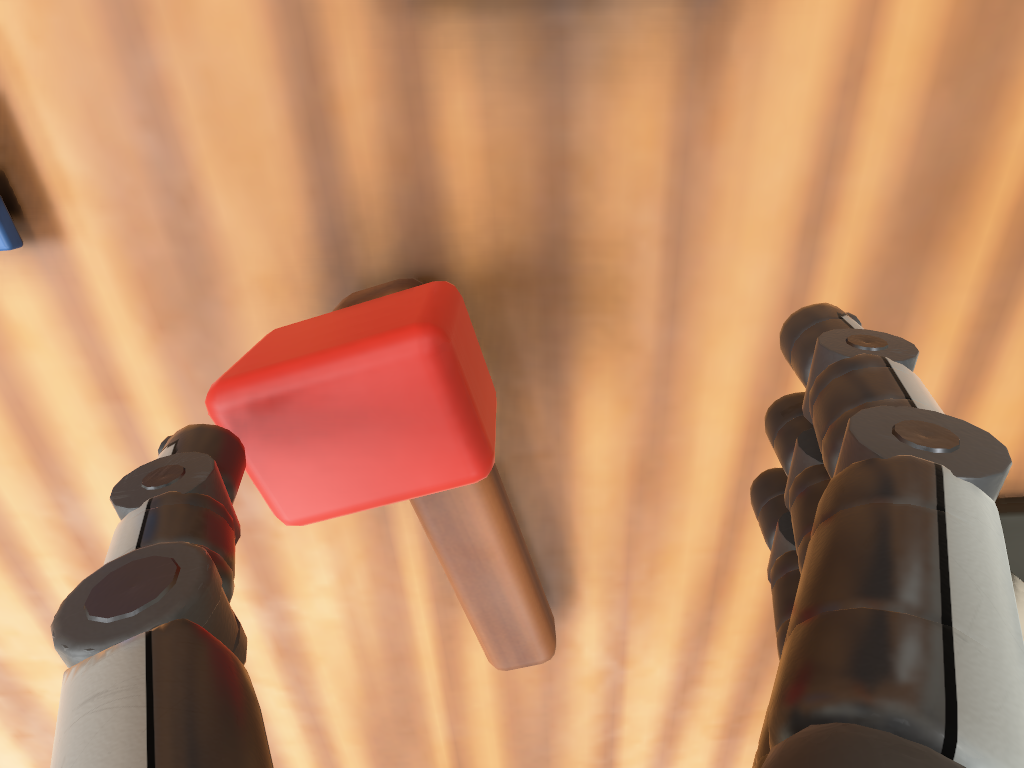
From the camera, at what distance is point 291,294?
8.77 inches

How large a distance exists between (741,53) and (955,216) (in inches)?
4.42

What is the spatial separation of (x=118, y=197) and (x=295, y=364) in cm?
13.0

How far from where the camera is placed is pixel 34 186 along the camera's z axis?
7.96 inches

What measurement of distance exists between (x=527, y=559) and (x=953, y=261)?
23.1 cm

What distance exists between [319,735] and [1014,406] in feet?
1.502

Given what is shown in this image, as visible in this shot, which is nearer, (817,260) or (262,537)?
(817,260)

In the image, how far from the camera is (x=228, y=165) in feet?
0.655

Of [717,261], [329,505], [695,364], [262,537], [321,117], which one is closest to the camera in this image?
[329,505]

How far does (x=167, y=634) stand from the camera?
0.074 m

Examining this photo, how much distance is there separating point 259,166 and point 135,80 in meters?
0.047

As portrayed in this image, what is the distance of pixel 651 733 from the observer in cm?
37.0

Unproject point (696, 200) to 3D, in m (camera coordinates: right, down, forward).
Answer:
(0.073, -0.072, 0.207)

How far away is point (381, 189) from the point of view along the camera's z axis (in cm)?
20.4

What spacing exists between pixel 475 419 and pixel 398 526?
153 millimetres

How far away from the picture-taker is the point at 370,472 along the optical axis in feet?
0.512

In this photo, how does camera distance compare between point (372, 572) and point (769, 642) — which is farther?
point (769, 642)

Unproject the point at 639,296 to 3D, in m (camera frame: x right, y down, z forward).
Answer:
(0.055, -0.037, 0.225)

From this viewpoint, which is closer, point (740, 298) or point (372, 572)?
point (740, 298)

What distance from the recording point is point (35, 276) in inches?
8.58

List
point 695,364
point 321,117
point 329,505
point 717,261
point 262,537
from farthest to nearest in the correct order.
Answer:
1. point 262,537
2. point 695,364
3. point 717,261
4. point 321,117
5. point 329,505

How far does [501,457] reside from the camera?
26.2 centimetres

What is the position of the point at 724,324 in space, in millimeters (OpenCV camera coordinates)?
(94, -26, 231)
